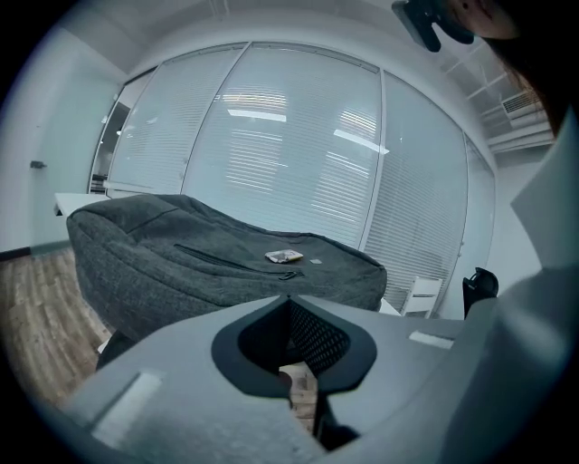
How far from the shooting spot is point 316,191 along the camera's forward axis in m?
0.708

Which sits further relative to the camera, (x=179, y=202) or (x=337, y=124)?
(x=337, y=124)

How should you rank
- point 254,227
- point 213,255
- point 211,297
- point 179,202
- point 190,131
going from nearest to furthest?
point 211,297 → point 213,255 → point 179,202 → point 254,227 → point 190,131

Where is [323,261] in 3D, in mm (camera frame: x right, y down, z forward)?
(74, 66, 279)

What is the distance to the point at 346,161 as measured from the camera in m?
0.689

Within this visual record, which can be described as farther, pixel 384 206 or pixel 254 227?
pixel 384 206

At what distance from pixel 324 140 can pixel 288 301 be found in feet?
2.713

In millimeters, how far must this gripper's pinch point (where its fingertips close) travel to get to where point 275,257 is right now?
132

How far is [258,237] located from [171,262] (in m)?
0.229

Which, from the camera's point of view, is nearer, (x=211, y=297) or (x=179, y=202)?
(x=211, y=297)

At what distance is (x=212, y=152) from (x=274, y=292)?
2.848 feet

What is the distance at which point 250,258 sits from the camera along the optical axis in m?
0.197

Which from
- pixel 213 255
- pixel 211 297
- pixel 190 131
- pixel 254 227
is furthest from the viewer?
pixel 190 131

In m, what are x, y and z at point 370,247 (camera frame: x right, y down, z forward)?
(0.481, 0.105, 0.726)

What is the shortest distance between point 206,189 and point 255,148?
14.35 inches

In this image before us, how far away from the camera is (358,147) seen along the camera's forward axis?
2.223 feet

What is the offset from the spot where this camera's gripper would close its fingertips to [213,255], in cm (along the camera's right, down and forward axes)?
(-9.9, -2.3, 4.3)

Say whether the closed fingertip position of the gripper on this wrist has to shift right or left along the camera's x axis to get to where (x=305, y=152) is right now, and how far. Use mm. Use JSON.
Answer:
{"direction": "right", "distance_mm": 84}

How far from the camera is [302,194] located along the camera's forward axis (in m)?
0.709

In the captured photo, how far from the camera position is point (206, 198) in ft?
2.316

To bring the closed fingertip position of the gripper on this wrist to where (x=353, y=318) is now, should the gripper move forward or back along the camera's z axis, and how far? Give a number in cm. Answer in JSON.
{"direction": "back", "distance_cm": 4.4}

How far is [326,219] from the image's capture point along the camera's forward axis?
72.3 cm

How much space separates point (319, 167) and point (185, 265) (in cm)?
74.3

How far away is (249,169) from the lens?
2.272 ft

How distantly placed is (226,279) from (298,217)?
2.038 feet

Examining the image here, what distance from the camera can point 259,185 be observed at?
0.702 meters

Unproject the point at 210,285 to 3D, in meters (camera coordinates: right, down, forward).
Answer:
(-0.070, 0.050, 0.108)
